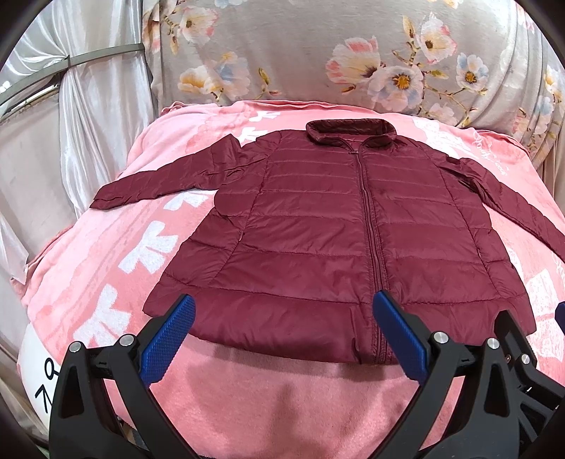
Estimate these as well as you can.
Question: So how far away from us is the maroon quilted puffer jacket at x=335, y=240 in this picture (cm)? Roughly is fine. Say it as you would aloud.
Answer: twenty-five centimetres

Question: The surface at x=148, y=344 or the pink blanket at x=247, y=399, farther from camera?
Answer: the pink blanket at x=247, y=399

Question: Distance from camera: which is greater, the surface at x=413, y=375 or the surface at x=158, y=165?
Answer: the surface at x=158, y=165

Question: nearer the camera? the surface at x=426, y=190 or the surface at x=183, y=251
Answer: the surface at x=183, y=251

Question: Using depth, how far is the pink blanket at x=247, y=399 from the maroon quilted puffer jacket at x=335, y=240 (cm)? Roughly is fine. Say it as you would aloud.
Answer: twenty centimetres

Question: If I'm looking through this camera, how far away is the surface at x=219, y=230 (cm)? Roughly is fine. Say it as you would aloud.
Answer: twenty-nine centimetres

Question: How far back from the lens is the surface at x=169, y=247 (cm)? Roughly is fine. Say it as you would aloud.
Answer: thirty centimetres

